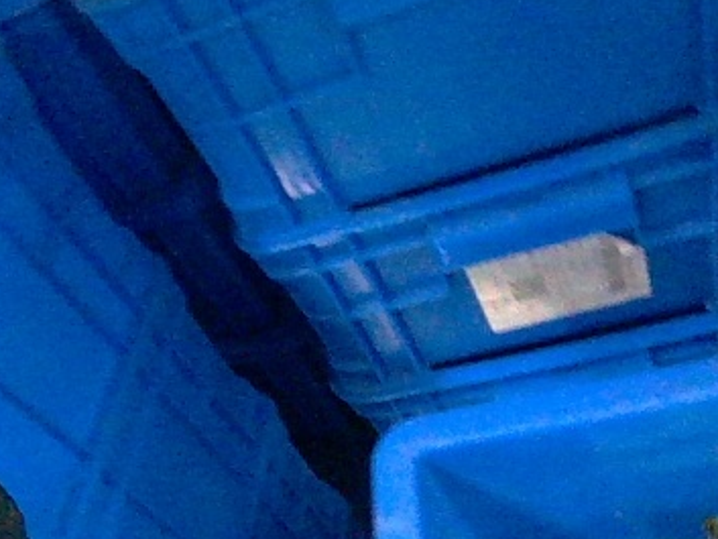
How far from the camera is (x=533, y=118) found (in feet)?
1.293

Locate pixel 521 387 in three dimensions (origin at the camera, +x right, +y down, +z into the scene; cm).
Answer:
(10.3, 7.6, 53.1)

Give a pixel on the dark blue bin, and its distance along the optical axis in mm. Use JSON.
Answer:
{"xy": [525, 446], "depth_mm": 305}

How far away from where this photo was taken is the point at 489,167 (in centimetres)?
41.2

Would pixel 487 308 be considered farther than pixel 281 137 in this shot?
Yes

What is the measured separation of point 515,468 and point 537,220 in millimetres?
152

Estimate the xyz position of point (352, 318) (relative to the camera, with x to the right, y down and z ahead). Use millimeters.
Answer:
(-4, 29, 479)

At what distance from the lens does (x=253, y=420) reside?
0.549 m

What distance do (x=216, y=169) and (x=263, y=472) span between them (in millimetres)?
232

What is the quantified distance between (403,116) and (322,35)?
56 millimetres

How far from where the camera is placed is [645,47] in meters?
0.373

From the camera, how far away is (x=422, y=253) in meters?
0.445

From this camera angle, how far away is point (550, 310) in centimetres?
48.0

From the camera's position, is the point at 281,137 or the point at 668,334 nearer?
the point at 281,137

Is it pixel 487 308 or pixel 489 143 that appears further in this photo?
pixel 487 308

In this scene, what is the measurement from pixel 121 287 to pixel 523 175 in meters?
0.218

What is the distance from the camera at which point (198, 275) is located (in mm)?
502

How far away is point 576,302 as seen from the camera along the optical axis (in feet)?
1.558
